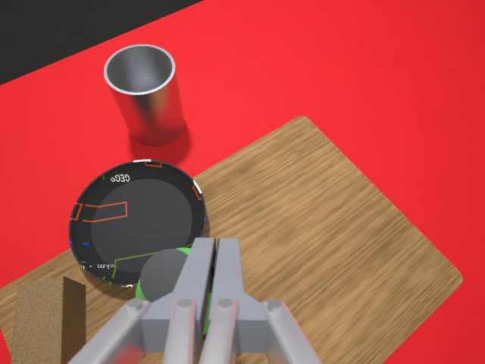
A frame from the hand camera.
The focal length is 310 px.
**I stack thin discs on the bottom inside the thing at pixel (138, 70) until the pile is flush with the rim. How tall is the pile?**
9.0 cm

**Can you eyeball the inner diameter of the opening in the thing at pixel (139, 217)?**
13.8 cm

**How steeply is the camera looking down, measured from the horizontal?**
63 deg

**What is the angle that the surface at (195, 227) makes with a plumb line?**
46 deg

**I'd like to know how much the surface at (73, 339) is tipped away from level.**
90 deg

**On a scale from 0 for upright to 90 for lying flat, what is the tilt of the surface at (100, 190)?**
45 deg

